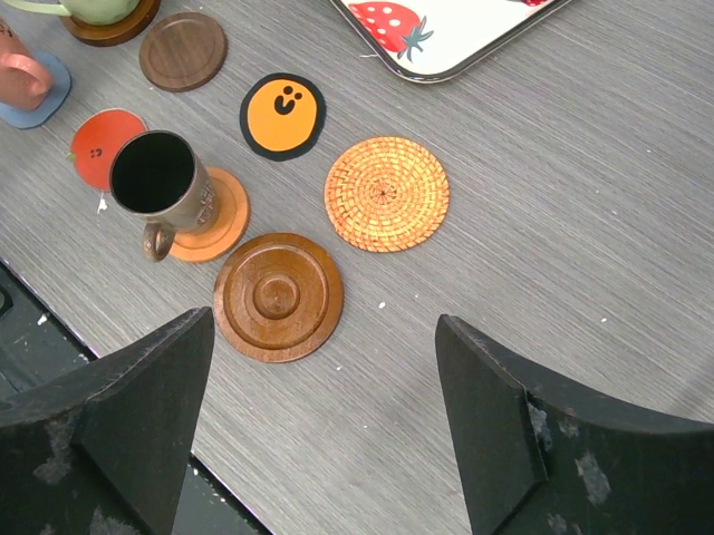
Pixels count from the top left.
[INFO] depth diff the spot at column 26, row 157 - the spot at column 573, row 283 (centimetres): 6
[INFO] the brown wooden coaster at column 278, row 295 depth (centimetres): 40
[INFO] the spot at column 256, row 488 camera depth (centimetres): 37
